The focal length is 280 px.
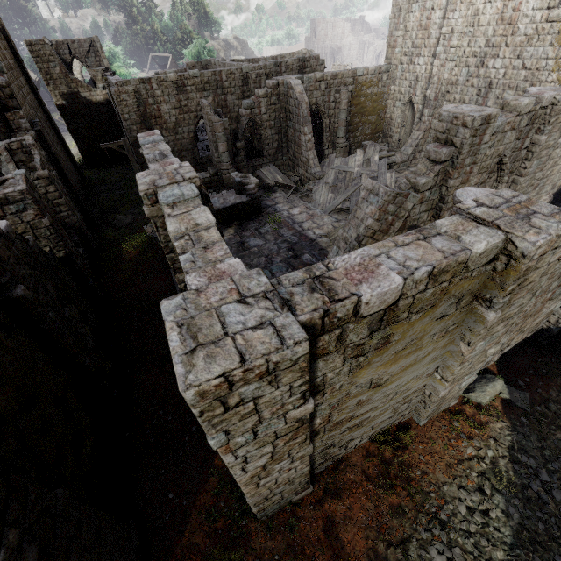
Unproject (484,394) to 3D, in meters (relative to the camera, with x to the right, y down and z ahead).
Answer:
(5.68, 3.17, 7.82)

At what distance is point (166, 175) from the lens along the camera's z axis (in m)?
6.47

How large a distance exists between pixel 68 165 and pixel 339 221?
22074 millimetres

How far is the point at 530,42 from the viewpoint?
576 inches

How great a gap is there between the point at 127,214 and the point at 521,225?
21.8 metres

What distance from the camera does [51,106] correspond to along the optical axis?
203ft

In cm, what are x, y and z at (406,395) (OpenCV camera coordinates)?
(294, 269, 655)

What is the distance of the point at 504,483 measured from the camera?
6.42 meters

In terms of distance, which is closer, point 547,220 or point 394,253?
point 394,253

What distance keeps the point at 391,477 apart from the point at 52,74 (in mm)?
38870

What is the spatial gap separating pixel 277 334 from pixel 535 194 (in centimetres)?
1785

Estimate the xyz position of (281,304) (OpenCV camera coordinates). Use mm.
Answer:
(15, 272, 3162)

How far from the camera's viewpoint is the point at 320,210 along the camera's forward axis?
17.3 m

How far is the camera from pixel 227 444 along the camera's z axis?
3.44 metres

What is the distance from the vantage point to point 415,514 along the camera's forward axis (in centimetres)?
625

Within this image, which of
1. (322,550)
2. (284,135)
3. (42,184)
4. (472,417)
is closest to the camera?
(322,550)

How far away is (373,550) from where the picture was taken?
5891 millimetres

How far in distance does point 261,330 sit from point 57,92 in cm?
3692

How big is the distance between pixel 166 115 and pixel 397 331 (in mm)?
22980

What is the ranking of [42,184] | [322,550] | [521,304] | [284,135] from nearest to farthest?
[521,304], [322,550], [42,184], [284,135]

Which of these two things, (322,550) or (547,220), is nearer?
(547,220)

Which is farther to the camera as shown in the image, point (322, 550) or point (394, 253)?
point (322, 550)

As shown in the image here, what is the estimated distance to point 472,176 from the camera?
34.6 ft
